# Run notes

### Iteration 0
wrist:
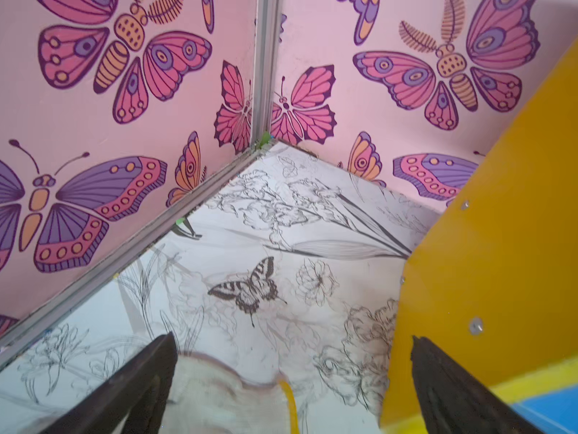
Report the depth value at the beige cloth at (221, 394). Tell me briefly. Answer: Looks like 8.7 in.
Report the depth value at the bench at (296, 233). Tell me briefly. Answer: Somewhere near 14.8 in.
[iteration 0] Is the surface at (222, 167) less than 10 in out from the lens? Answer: no
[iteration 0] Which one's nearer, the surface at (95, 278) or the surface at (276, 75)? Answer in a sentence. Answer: That's the surface at (95, 278).

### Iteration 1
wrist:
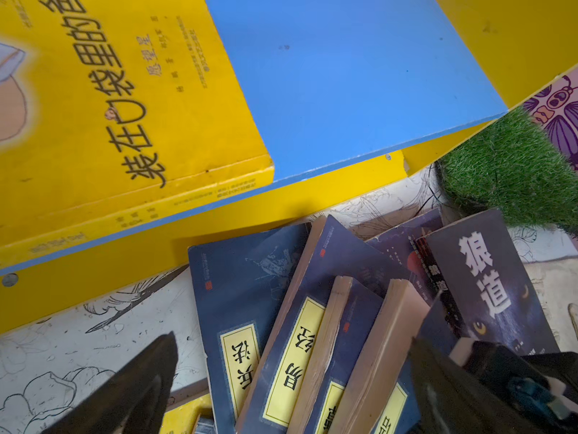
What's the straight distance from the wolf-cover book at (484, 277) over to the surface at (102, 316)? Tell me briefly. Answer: approx 16.5 in
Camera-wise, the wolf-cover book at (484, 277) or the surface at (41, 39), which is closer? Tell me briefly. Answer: Looks like the surface at (41, 39).
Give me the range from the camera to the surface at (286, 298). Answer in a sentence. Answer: That's 9.0 in.
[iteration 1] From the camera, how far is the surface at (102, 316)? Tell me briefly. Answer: 8.6 in or so.
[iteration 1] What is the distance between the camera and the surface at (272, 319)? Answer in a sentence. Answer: I'd say 9.1 in.
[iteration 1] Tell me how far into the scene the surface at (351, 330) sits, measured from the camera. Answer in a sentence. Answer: That's 8.5 in.
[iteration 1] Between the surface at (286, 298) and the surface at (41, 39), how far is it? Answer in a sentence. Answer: They're about 8.6 in apart.
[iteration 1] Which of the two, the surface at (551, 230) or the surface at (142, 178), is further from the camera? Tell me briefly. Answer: The surface at (551, 230), by depth.
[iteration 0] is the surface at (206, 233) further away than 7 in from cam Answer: yes
